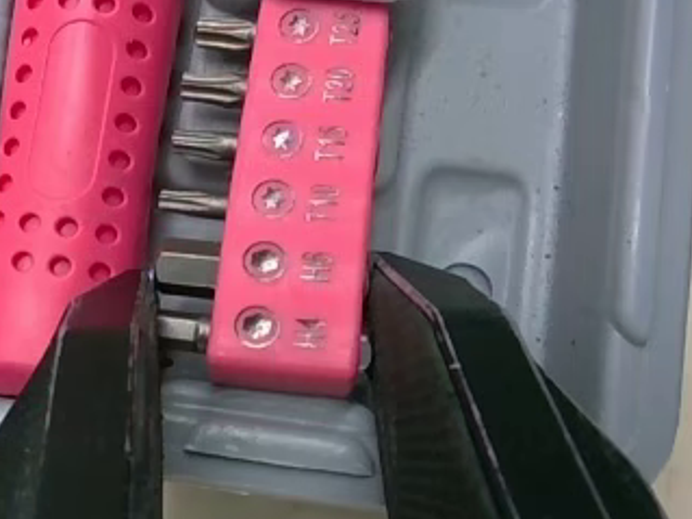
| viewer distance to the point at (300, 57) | 4 inches |
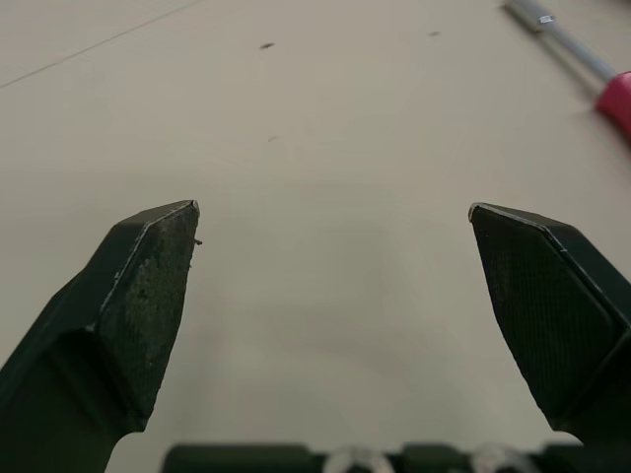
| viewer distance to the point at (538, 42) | 9 inches |
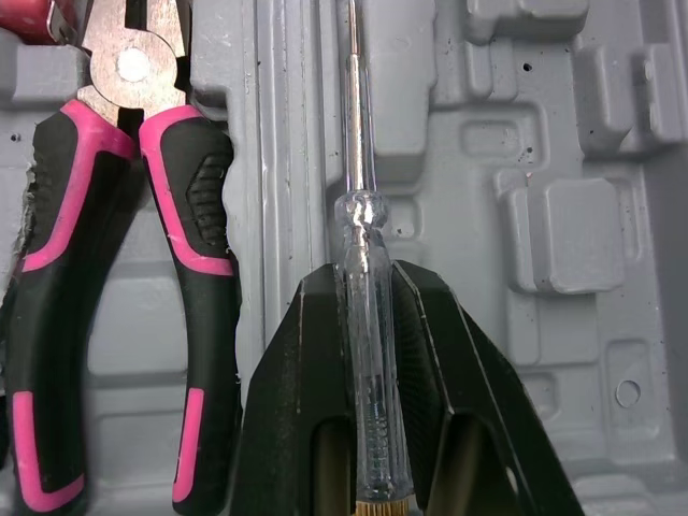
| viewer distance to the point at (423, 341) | 3 inches |
